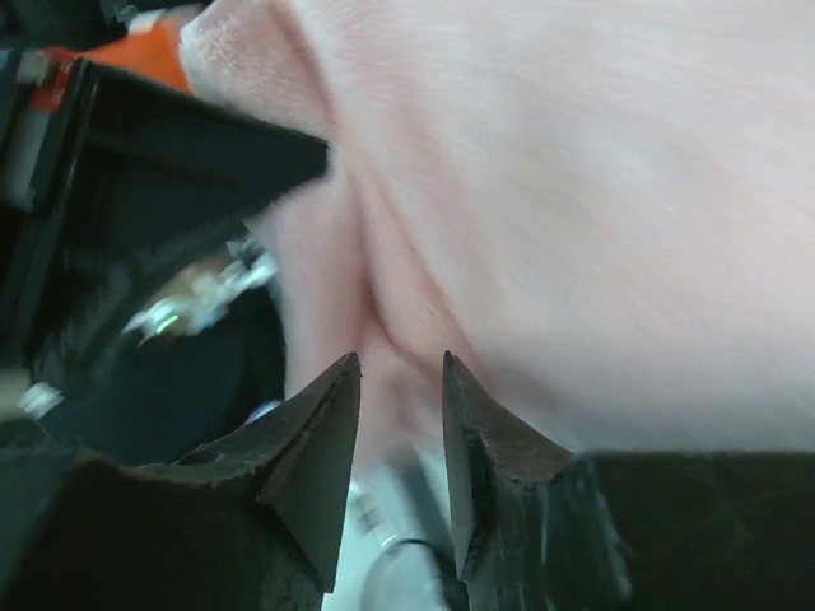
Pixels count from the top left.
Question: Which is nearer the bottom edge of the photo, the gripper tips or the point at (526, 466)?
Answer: The point at (526, 466) is closer to the bottom edge than the gripper tips.

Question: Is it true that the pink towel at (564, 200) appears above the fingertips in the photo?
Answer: Yes.

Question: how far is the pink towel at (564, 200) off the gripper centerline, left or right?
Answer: That's 3.9 centimeters to the right.

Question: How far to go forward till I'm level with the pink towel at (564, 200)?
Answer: The pink towel at (564, 200): 1.0 centimeters.

